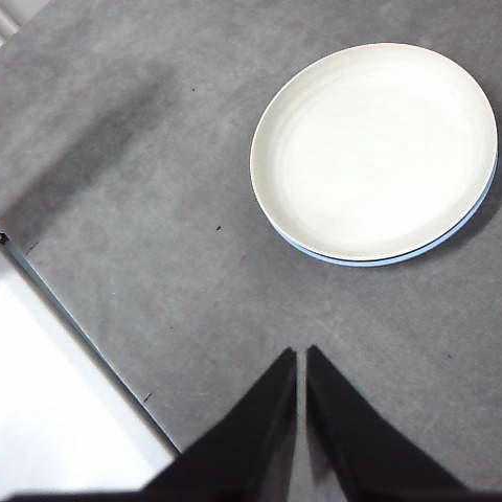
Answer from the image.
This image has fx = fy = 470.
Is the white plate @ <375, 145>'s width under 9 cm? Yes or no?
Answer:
no
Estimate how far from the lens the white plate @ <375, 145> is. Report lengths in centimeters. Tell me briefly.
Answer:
The camera is separated from the white plate @ <375, 145> by 41.9 cm.
